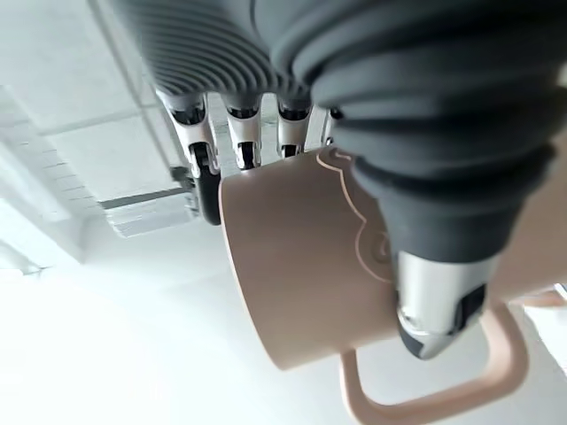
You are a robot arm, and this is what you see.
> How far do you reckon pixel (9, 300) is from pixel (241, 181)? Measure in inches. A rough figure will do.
79 inches
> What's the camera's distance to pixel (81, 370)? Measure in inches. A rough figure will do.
51 inches
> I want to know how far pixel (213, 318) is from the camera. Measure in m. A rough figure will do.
1.36 metres
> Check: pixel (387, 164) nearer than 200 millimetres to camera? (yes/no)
Yes
